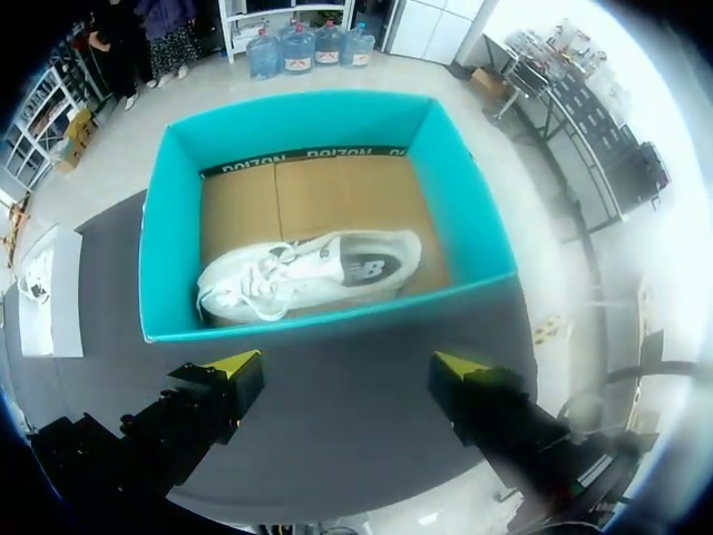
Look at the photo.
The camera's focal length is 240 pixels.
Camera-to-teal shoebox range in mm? 222 mm
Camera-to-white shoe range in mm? 240 mm
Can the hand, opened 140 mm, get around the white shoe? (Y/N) Y
